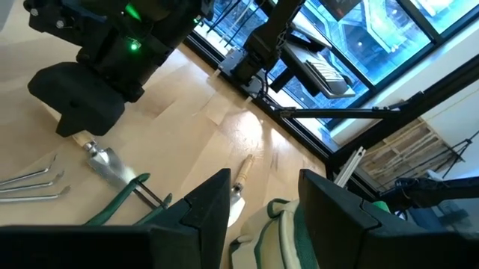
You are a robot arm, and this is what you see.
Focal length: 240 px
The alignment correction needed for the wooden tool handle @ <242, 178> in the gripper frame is 1 cm left and 15 cm down.
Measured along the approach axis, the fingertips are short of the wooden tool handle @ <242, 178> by 27 cm.
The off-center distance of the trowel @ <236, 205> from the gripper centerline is 2 cm left.
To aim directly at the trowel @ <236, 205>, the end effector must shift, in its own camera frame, down.
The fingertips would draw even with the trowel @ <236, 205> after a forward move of 22 cm.
